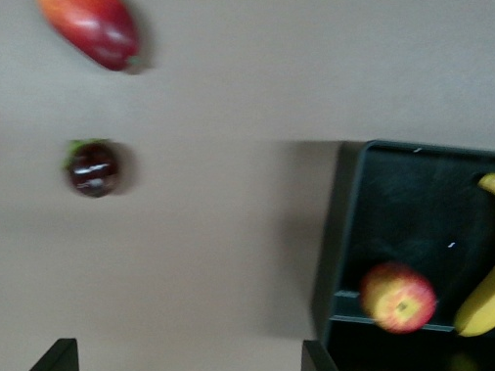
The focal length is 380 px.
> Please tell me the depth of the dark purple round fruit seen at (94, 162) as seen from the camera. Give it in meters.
0.394 meters.
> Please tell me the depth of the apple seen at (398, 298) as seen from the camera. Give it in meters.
0.396 meters.
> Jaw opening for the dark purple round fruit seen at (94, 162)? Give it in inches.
2.1 inches or so.
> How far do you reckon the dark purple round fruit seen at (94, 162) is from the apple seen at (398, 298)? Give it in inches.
Roughly 13.7 inches in a straight line.
